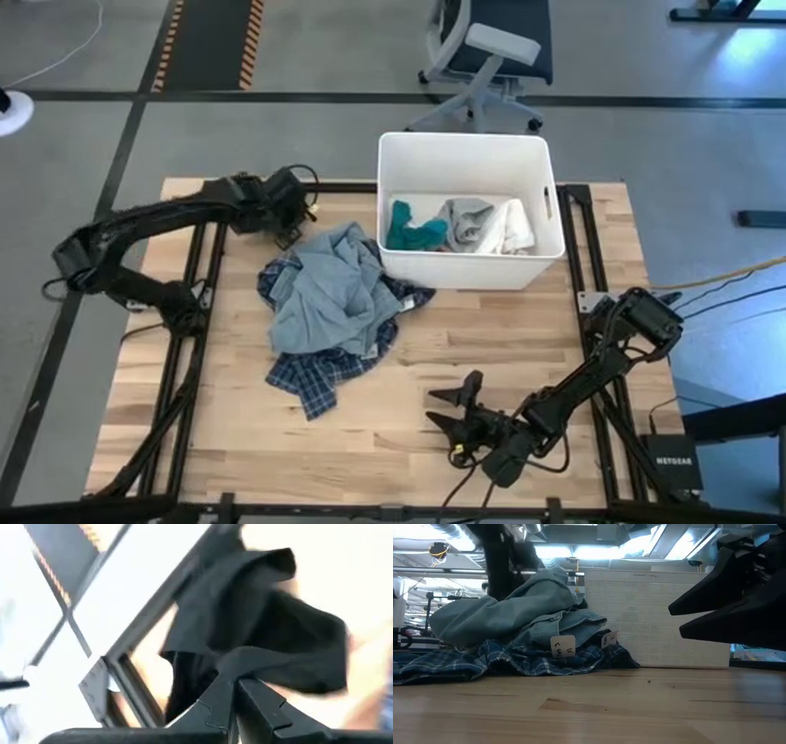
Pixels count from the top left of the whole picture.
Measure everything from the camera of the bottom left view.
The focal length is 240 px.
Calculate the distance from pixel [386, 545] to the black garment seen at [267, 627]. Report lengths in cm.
10.5
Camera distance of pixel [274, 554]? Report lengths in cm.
20.0
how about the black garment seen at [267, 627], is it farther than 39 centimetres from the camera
No
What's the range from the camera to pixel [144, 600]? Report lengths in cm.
28.1
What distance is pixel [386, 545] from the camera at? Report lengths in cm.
17.2
